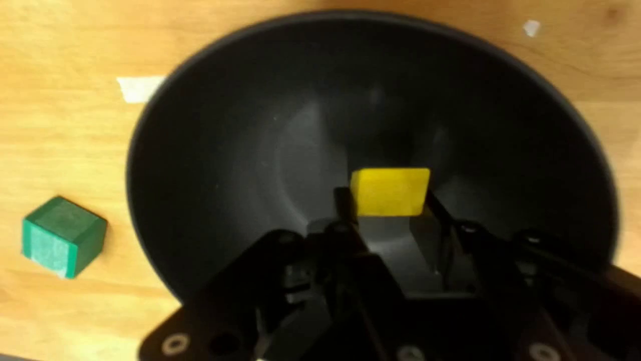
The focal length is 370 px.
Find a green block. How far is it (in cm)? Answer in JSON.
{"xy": [63, 238], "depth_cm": 22.9}
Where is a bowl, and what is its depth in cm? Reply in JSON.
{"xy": [210, 145], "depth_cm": 16.0}
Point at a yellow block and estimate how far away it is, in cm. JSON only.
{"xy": [392, 192], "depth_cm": 14.3}
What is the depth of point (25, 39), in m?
0.19
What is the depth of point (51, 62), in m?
0.19
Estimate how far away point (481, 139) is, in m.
0.15
